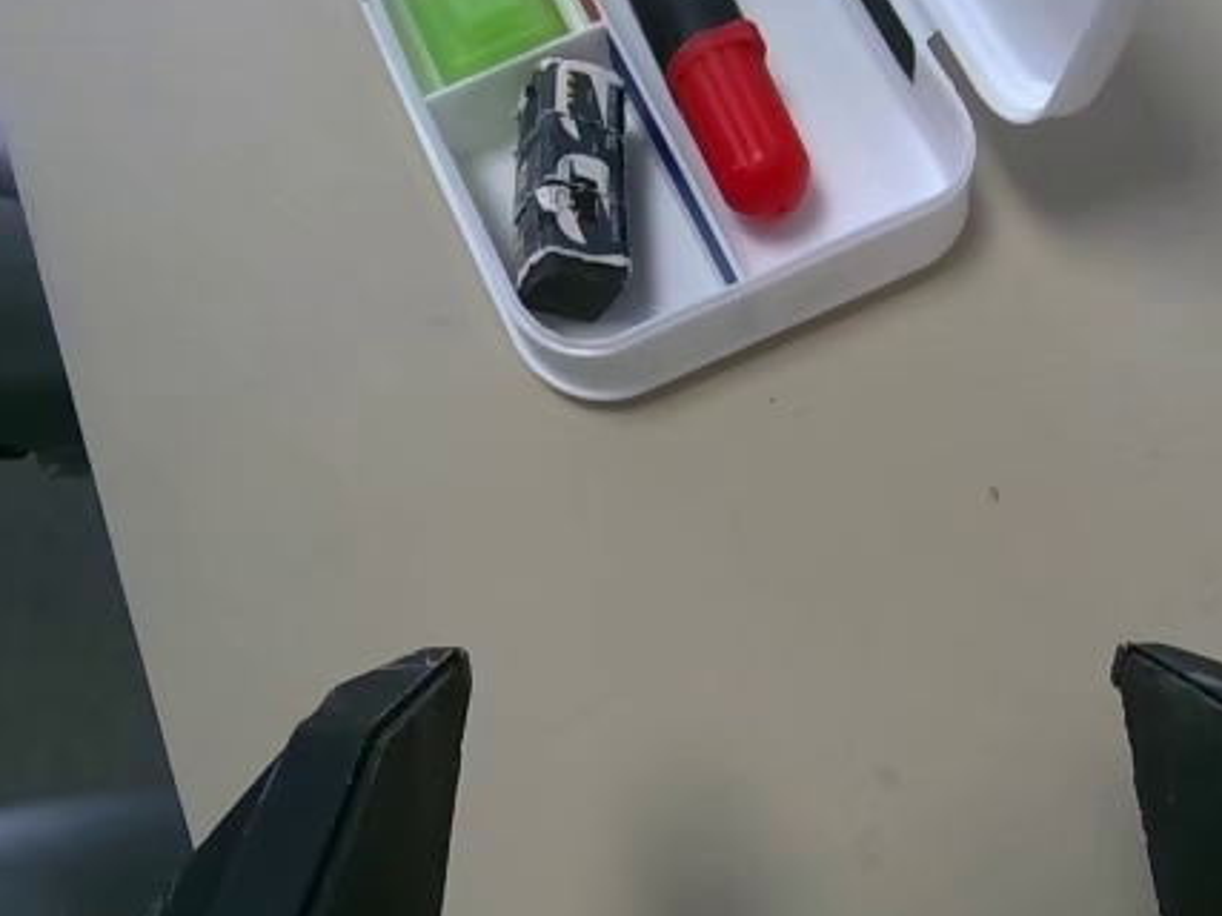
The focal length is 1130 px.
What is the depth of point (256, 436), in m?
0.202
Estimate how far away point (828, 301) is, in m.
0.197
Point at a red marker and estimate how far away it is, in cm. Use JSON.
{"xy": [708, 50], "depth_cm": 19.8}
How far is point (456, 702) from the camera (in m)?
0.115
